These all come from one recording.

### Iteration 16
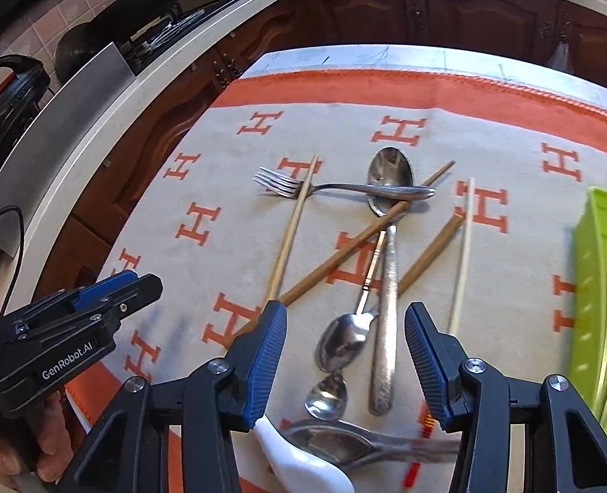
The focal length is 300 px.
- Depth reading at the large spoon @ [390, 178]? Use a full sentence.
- From where the picture was taken, the large spoon @ [390, 178] is about 223 mm away.

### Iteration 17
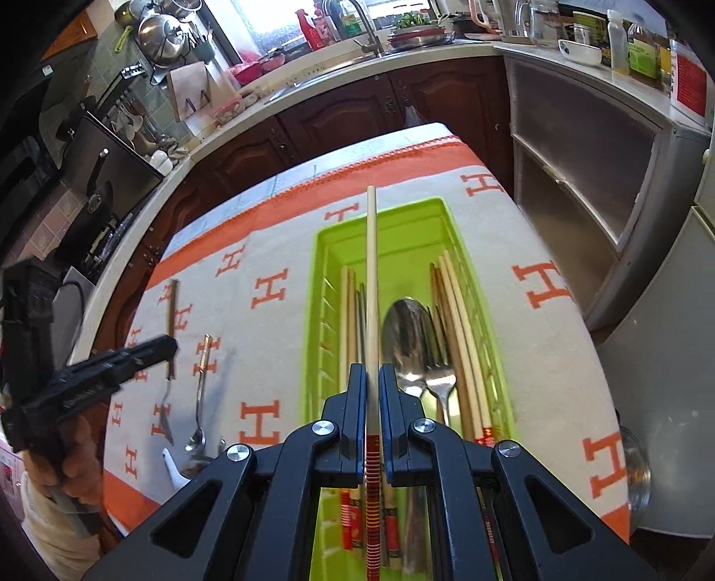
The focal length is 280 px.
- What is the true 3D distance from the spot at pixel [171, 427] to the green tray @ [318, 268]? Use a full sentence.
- The segment joining the spot at pixel [171, 427] and the green tray @ [318, 268] has a length of 255 mm.
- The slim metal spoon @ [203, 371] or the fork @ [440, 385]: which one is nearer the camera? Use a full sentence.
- Depth-wise, of the slim metal spoon @ [203, 371] and the fork @ [440, 385], the nearer is the fork.
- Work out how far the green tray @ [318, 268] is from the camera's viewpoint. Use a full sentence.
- Looking through the camera, the green tray @ [318, 268] is about 221 mm away.
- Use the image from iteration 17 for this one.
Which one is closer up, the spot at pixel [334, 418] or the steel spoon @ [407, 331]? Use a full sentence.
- Of the spot at pixel [334, 418] and the steel spoon @ [407, 331], the lower depth value goes to the spot at pixel [334, 418].
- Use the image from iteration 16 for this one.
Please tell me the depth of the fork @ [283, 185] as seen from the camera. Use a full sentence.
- The z-distance from the camera to the fork @ [283, 185] is 273 mm.
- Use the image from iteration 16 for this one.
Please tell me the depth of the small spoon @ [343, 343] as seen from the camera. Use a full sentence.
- Looking through the camera, the small spoon @ [343, 343] is about 187 mm away.
